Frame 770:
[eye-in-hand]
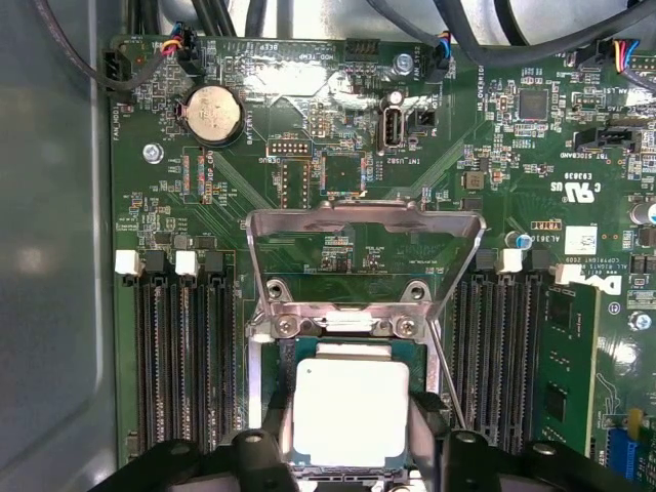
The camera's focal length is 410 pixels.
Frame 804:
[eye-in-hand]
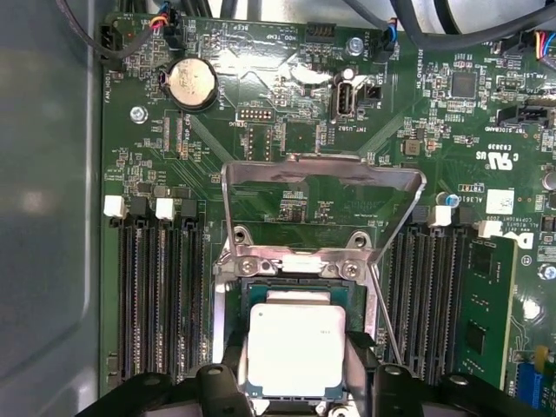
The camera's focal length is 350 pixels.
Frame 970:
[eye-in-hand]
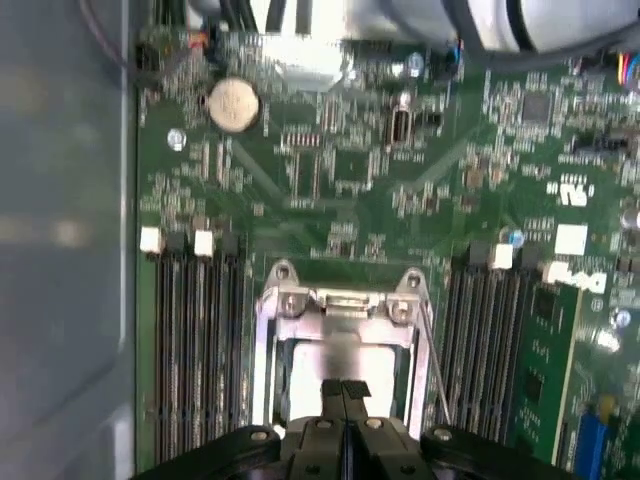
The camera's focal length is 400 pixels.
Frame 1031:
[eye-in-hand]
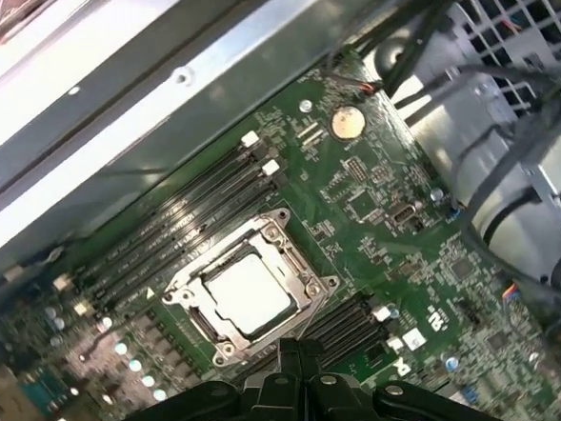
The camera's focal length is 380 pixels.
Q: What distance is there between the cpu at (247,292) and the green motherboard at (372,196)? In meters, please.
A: The real-world distance between the cpu at (247,292) and the green motherboard at (372,196) is approximately 0.10 meters.
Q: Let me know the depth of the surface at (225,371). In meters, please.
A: Looking through the camera, the surface at (225,371) is about 0.26 meters away.
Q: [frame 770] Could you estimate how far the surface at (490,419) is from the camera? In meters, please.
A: The distance from the camera to the surface at (490,419) is 0.17 meters.
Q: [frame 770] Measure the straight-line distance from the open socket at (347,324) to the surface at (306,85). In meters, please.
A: Measured point to point, the open socket at (347,324) and the surface at (306,85) are 0.09 meters apart.
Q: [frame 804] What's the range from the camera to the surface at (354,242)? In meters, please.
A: The depth at the surface at (354,242) is 0.16 meters.
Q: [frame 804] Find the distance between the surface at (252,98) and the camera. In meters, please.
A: Seen from the camera, the surface at (252,98) lies at a depth of 0.16 meters.
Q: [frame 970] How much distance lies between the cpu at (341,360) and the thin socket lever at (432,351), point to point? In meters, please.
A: From the cpu at (341,360) to the thin socket lever at (432,351) it is 0.04 meters.
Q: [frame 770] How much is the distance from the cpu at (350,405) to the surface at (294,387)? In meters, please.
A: Measured in 3D, the distance from the cpu at (350,405) to the surface at (294,387) is 0.02 meters.
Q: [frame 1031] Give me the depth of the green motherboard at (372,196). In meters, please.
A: The distance between the lens and the green motherboard at (372,196) is 0.25 meters.
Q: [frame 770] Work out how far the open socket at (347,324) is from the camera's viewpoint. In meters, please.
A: The estimated depth of the open socket at (347,324) from the camera is 0.16 meters.
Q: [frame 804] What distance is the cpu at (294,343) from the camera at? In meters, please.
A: The cpu at (294,343) appears at a camera distance of 0.15 meters.
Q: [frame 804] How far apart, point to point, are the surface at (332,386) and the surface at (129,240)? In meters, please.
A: The Euclidean distance from the surface at (332,386) to the surface at (129,240) measures 0.11 meters.
